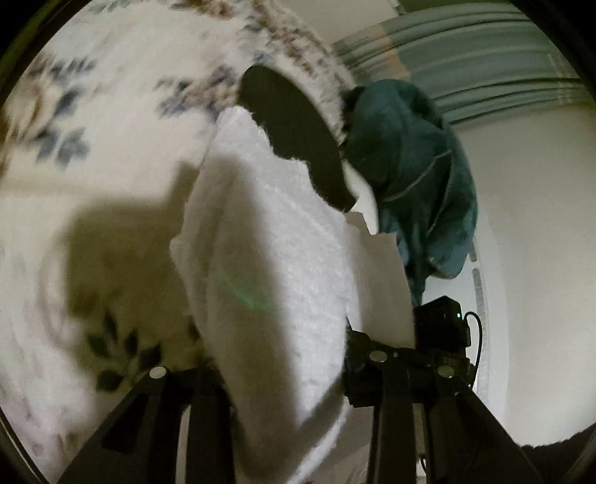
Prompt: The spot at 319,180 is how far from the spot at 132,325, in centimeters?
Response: Approximately 30.5 centimeters.

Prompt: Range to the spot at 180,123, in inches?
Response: I'd say 7.6 inches.

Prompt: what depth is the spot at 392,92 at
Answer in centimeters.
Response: I'd say 56.1 centimeters.

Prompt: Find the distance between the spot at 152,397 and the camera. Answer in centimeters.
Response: Estimated at 5.0 centimeters.

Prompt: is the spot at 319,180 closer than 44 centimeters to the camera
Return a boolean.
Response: True

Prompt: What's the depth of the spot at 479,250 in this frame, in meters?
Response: Around 0.743 meters.

